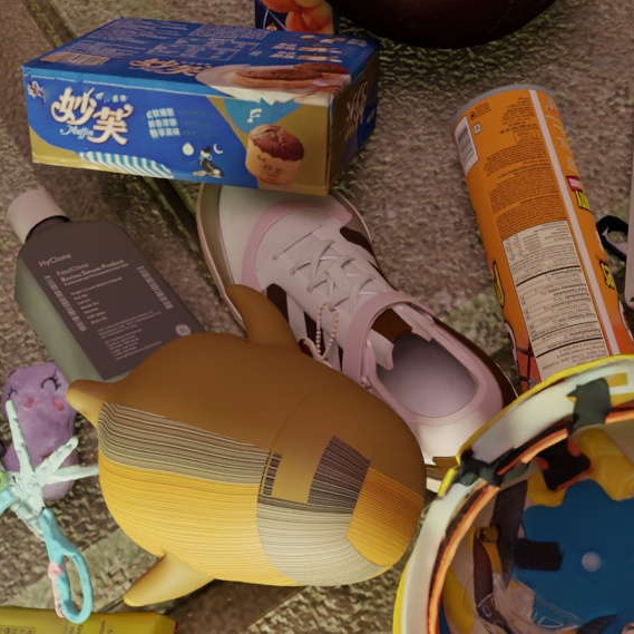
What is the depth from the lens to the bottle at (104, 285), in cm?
69.3
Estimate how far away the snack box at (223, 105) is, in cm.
70.2
